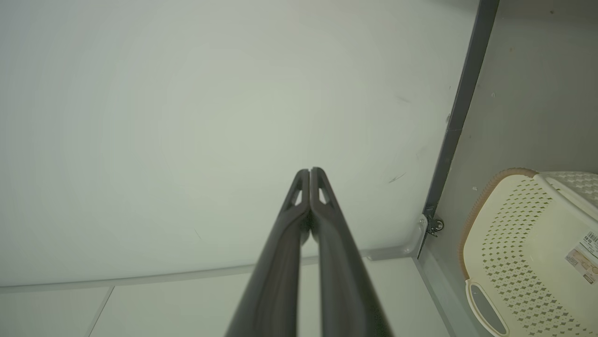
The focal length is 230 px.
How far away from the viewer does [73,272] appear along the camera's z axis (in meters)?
0.836

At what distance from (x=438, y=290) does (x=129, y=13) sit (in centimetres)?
110.2

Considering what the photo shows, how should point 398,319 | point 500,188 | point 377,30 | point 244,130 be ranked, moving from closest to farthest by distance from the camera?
point 500,188 → point 377,30 → point 244,130 → point 398,319

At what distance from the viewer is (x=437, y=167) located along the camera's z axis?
0.699 meters

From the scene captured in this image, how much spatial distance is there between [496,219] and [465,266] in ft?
0.406

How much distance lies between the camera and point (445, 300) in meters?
0.726

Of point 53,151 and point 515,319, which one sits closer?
point 515,319

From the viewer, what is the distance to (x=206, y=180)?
2.141 feet

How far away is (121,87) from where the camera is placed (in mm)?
489

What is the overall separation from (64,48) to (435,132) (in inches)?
34.45

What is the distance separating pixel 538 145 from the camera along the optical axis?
16.68 inches

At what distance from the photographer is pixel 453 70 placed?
0.533m

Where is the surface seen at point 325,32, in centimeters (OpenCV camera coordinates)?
(5.5, -27.3, 46.8)

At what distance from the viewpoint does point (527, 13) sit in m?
0.401

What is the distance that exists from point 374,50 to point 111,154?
2.230 feet

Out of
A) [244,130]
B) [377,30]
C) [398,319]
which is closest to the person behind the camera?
[377,30]

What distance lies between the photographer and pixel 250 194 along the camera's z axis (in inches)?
27.51

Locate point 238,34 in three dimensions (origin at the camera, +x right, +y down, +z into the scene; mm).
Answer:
(-120, -262, 457)

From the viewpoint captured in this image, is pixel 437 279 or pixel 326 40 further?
pixel 437 279

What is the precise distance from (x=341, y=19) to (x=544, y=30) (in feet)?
1.183

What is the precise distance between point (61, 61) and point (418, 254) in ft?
3.764

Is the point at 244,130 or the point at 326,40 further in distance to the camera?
the point at 244,130

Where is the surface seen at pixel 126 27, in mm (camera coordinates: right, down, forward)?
(-330, -266, 428)
